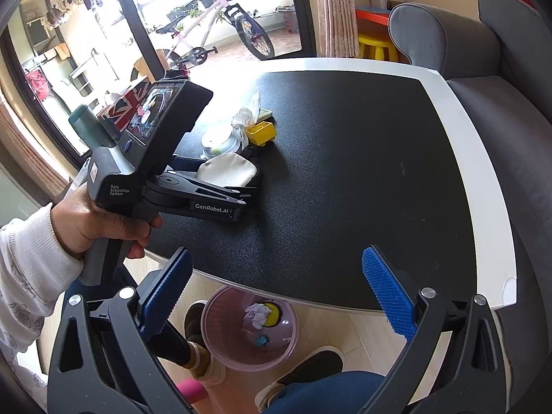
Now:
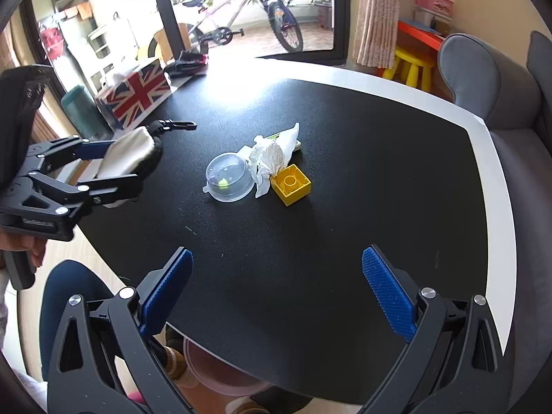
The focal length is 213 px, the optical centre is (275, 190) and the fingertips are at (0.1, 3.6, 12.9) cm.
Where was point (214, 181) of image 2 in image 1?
[208, 148]
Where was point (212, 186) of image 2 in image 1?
[207, 151]
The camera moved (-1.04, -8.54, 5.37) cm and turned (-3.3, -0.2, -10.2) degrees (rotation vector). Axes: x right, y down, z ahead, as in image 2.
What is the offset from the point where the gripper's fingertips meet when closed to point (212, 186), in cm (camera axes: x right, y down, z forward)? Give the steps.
Same point in image 1: (207, 151)
Lens distortion: small
Without the rotation = (207, 151) rotated by (3.3, 0.2, 10.2) degrees = (216, 127)
Shift in y = 127 - 186 = -59 px
Pixels from centre = 127 - 190 = -63 px
Depth = (focal length · move down - pixels from centre · move ahead) / shift = (213 · (-8.54) - (-63) · 5.37) / (-59) = (-1819.02 - (-338.31)) / (-59) = -1480.71 / (-59) = 25.1 cm
Right of the camera ≈ -7.8 cm
Down from the camera ≈ -0.5 cm
Offset = (right, down, depth) - fingertips = (-7.8, -0.5, 25.1) - (0.1, 3.6, 12.9) = (-7.9, -4.1, 12.2) cm
Between the fingers? no
